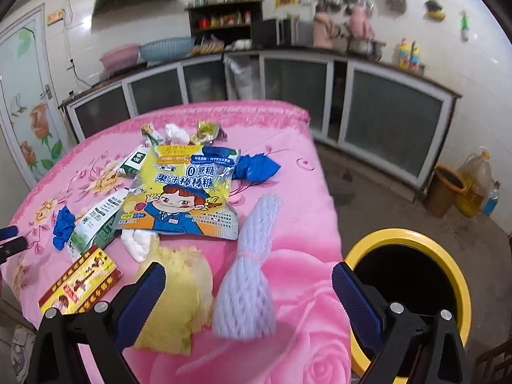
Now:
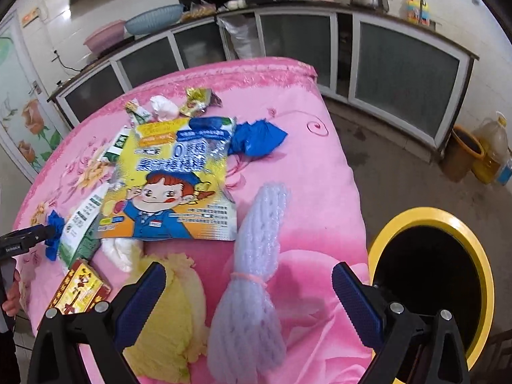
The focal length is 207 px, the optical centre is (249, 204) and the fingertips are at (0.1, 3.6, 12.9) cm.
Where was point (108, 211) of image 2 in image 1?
[129, 209]
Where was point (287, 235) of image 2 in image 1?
[277, 238]
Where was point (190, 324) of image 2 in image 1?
[196, 300]
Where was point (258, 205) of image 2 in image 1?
[258, 210]
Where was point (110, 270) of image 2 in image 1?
[122, 259]
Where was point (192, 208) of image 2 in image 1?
[203, 212]
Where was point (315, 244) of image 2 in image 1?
[300, 246]
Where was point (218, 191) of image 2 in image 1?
[224, 203]
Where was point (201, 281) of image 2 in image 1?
[207, 268]
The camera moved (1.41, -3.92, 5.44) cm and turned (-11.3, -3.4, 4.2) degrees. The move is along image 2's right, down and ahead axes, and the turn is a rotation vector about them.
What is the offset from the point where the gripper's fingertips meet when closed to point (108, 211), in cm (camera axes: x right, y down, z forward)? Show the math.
Match in image 1: (129, 209)
Lens distortion: too large to triangulate
Estimated depth ≈ 19.7 cm
Right of the camera ≈ -16.2 cm
Down from the camera ≈ 0.8 cm
Offset = (right, down, depth) - fingertips = (-16.2, 0.8, 19.7) - (0.1, 3.6, 12.9) = (-16.3, -2.8, 6.8) cm
Would the fingertips close on that exact spot? no
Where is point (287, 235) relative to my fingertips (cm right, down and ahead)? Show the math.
Match in image 1: (277, 238)
Lens distortion: small
With the camera's turn undone = (277, 238) rotated by (11.3, 3.4, -4.2) degrees = (290, 194)
Parallax in y = 194 - 235 = -41 px
Pixels from centre = 194 - 204 = -10 px
Depth = (focal length · move down - pixels from centre · move ahead) / parallax = (207 · (-3.92) - (-10) · 5.44) / (-41) = (-811.44 - (-54.4)) / (-41) = -757.04 / (-41) = 18.5 cm
Right of the camera = (x - centre x) · depth / focal length = (287 - 249) · 18.5 / 207 = 3.4 cm
Down from the camera = (y - centre y) · depth / focal length = (235 - 204) · 18.5 / 207 = 2.8 cm
Offset = (right, down, depth) - fingertips = (3.4, 2.8, 18.5) - (0.1, 3.6, 12.9) = (3.3, -0.8, 5.6) cm
Would the fingertips close on that exact spot? no
